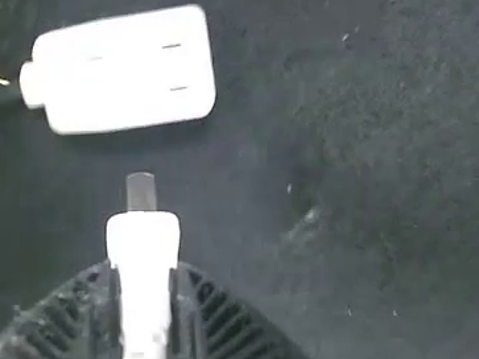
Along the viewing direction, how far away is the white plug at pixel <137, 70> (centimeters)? It's about 16.5 centimeters away.
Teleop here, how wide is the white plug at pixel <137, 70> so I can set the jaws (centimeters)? Close to 3.1 centimeters.
